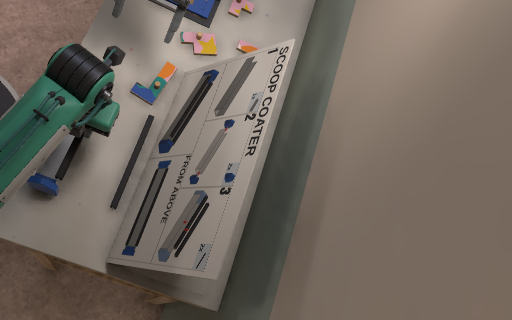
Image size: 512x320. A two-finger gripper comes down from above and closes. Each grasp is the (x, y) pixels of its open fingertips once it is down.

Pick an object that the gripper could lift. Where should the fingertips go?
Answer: [[123, 157], [141, 164]]

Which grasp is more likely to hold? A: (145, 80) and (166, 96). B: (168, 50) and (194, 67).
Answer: A

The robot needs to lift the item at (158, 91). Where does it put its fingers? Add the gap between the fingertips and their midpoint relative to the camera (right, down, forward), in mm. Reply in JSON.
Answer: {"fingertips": [[145, 76], [169, 94]], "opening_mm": 60, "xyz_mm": [-203, -154, 987]}

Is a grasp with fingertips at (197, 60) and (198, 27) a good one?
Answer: Yes

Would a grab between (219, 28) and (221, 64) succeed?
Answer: No

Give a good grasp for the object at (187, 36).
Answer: [[197, 28], [200, 59]]

